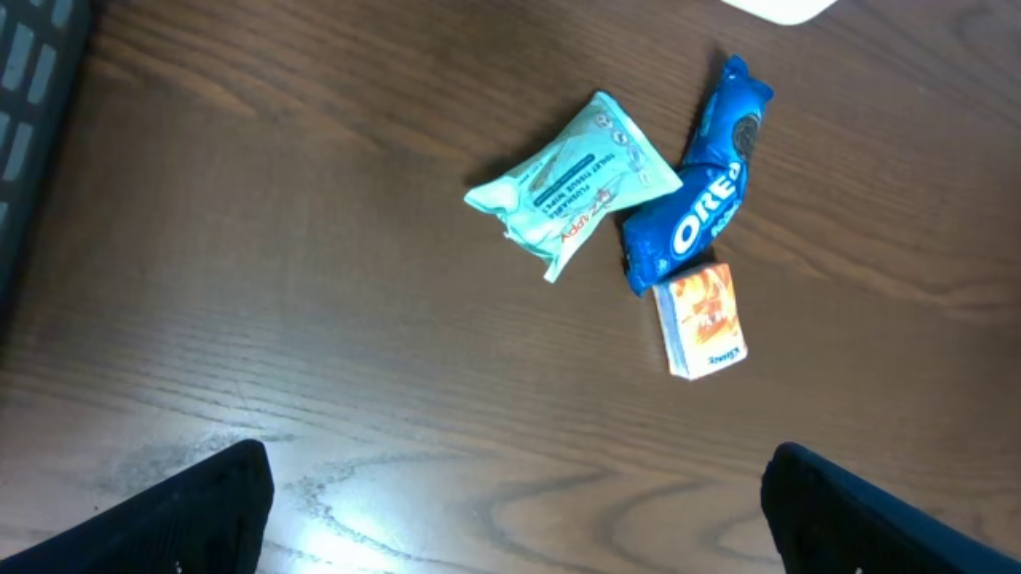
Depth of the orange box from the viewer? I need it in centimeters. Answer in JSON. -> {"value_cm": 36.1}
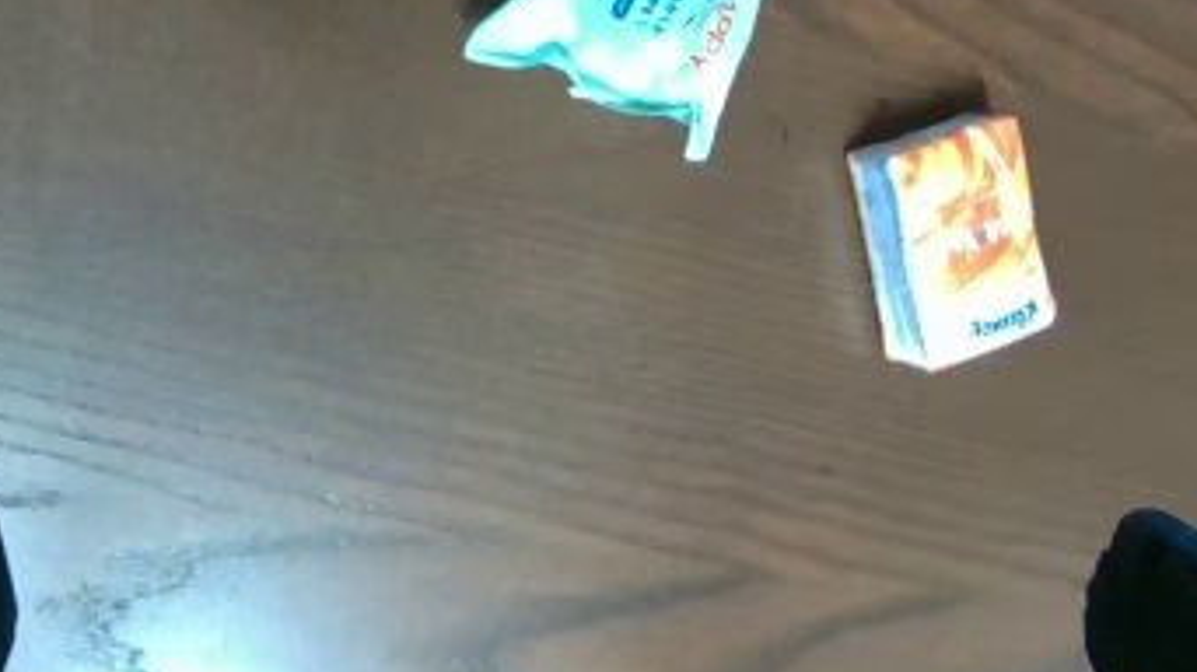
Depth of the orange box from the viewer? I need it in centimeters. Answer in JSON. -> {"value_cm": 36.2}
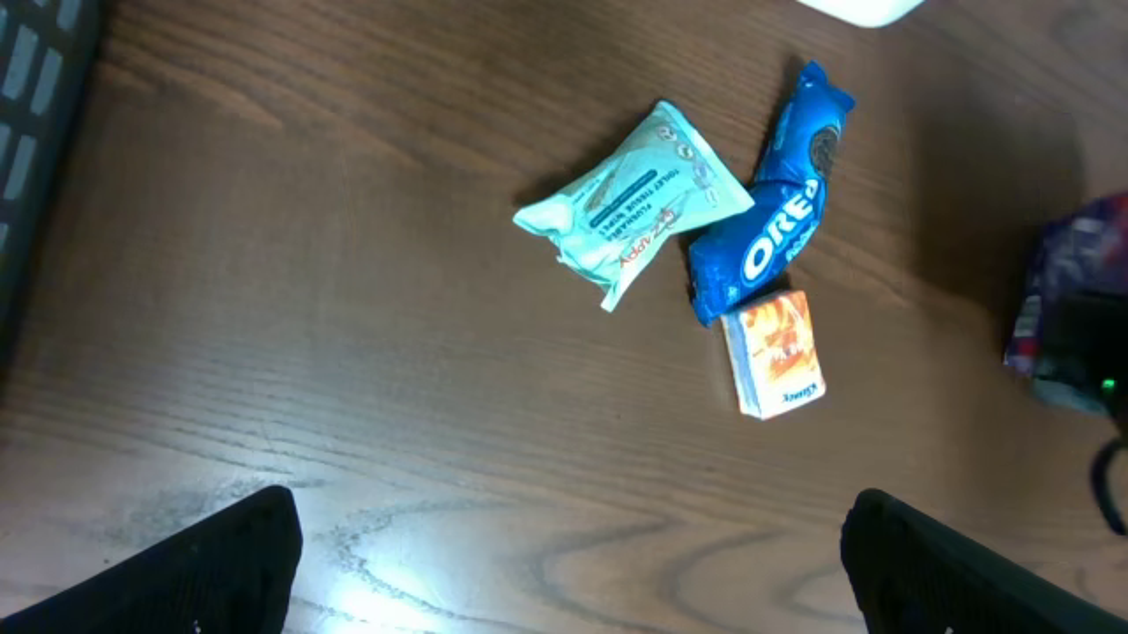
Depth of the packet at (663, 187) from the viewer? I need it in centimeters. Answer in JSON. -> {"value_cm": 32.0}
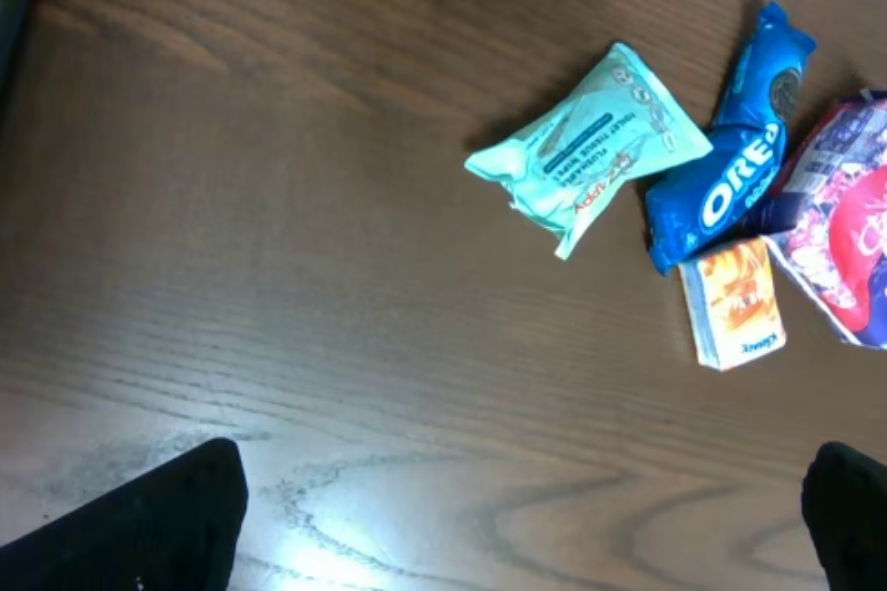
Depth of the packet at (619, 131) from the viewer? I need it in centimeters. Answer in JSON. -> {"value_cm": 31.9}
